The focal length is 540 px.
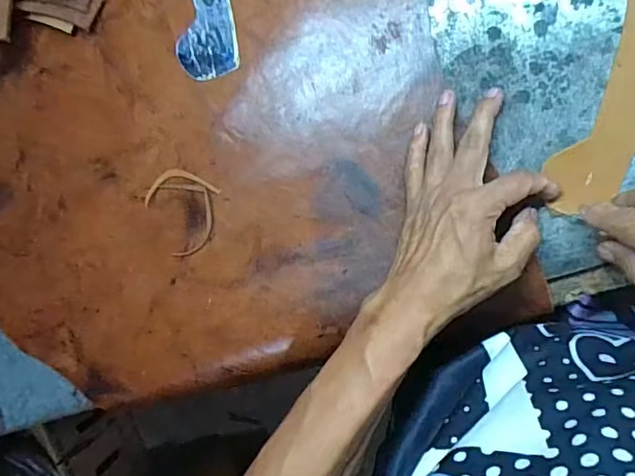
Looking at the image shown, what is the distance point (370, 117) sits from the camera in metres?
0.418

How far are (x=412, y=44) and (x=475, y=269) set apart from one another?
0.182 m

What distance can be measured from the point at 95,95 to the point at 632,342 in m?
0.457

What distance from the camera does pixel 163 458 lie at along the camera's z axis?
59.09 inches

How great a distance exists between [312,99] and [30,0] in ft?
0.834

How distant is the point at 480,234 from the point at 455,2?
7.13 inches

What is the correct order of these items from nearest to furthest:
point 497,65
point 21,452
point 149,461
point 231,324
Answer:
point 497,65, point 231,324, point 21,452, point 149,461

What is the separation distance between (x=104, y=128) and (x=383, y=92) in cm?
24.5

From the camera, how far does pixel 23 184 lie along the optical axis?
0.501 m

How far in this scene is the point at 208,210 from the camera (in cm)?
46.0

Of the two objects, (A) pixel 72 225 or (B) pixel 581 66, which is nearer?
(B) pixel 581 66

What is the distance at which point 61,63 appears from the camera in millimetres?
483

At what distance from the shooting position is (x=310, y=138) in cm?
43.0

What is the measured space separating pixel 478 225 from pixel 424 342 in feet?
0.270

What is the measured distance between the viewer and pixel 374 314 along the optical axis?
35.5cm

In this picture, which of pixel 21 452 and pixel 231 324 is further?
pixel 21 452

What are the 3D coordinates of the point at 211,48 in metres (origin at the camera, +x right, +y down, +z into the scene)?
(-0.086, -0.155, 0.442)

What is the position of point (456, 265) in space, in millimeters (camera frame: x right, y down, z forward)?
(90, 18, 343)

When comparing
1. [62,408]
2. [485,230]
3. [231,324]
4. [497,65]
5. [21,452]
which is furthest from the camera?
[21,452]

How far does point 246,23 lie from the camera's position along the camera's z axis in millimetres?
435

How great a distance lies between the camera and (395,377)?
337mm

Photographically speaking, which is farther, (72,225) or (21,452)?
(21,452)

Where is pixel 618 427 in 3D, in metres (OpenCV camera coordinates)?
(0.145, 0.091, 0.256)
